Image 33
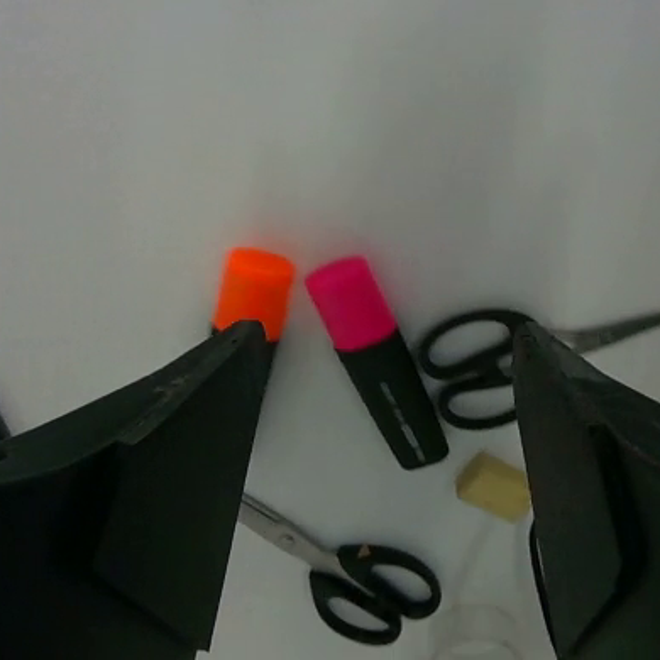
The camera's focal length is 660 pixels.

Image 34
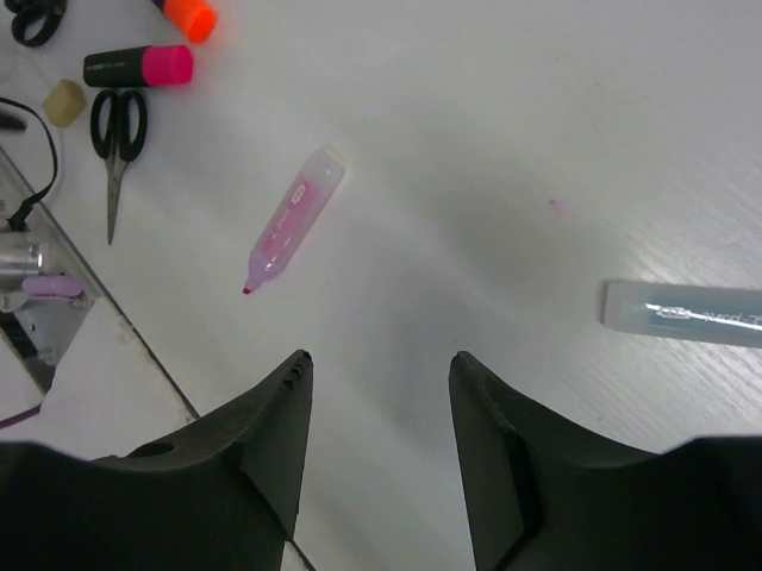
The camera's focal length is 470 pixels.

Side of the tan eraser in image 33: right.
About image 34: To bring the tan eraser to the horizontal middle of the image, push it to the right.
